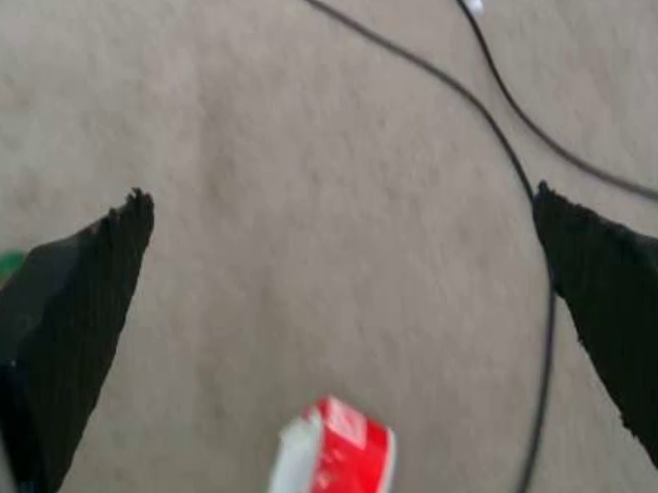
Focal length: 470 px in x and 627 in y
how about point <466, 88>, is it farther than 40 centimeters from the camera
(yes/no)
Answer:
Yes.
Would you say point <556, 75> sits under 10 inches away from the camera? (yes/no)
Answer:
No.
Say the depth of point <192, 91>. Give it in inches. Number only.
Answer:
23.9
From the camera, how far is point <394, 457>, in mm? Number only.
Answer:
439
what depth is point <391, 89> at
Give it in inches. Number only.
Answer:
24.9
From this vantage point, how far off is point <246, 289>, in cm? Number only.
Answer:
50.3
